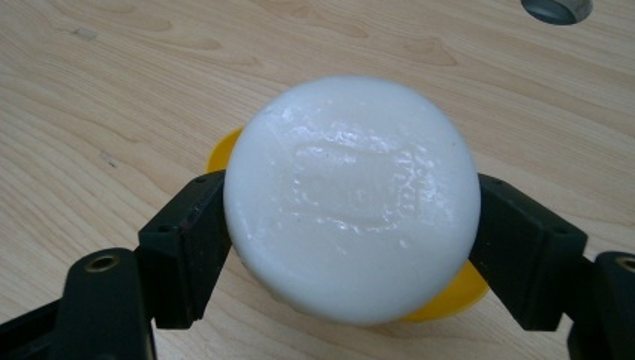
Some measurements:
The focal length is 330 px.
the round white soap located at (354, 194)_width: 2.4 inches.
